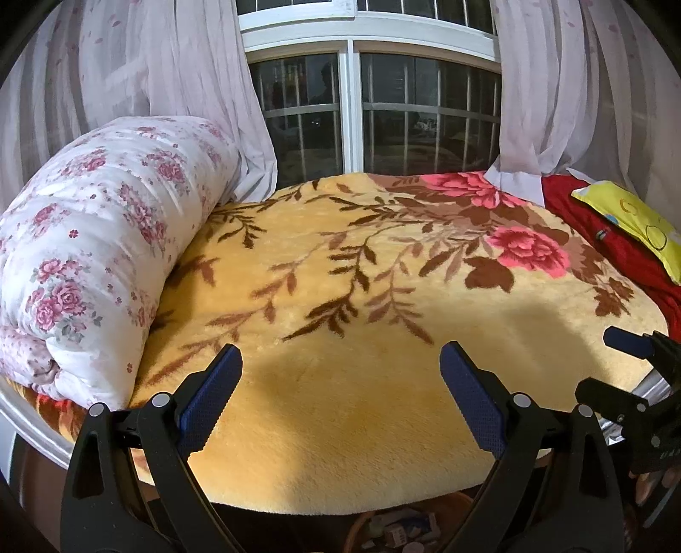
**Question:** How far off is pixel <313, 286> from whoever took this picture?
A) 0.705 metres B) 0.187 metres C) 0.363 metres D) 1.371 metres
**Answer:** C

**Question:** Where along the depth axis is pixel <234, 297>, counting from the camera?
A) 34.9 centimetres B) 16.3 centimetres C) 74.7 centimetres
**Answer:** A

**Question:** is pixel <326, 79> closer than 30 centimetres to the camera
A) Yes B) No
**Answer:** B

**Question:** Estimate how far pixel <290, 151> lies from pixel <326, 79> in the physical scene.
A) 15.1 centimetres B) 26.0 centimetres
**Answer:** B

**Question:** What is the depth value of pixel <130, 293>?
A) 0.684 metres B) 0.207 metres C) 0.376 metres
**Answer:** B

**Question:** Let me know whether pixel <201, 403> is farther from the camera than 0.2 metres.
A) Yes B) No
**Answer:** B

